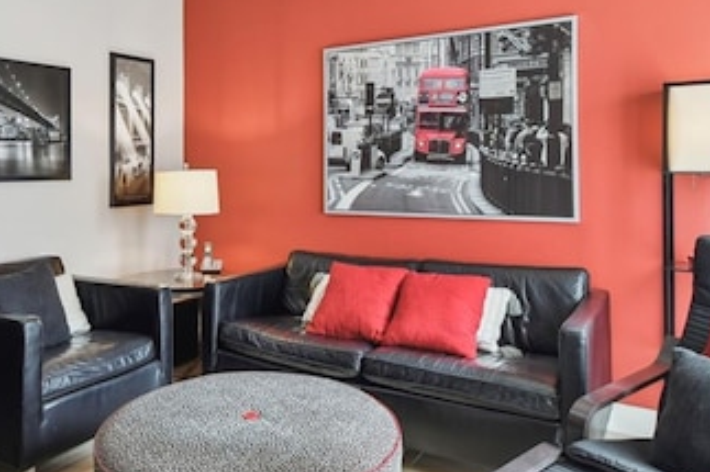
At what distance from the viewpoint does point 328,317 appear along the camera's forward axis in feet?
11.3

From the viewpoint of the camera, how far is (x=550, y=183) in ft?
11.4

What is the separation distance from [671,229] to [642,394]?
798 mm

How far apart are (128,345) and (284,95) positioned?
189 centimetres

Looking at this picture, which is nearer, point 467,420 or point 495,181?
point 467,420

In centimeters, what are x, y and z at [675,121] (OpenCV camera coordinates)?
(137, -51, 297)

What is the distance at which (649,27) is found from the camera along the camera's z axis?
3.21 meters

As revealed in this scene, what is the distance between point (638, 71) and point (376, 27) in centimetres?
144

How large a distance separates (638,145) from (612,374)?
1.11 metres

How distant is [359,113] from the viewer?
395cm

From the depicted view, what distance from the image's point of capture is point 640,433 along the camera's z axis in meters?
3.42

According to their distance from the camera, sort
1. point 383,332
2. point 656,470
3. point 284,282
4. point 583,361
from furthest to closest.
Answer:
point 284,282 > point 383,332 > point 583,361 > point 656,470

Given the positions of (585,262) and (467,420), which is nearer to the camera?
(467,420)

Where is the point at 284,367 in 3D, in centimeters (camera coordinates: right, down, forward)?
(-36, 63, 332)

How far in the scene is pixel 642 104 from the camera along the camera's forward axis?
3265 mm

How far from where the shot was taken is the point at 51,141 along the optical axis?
144 inches

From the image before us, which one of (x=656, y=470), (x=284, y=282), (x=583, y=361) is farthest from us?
(x=284, y=282)

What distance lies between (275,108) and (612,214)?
82.8 inches

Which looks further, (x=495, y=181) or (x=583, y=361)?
(x=495, y=181)

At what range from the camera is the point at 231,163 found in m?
4.47

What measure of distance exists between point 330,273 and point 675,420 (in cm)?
195

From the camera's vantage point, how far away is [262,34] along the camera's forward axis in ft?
13.9

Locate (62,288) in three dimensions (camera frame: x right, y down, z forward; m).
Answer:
(-1.54, 0.27, 3.39)
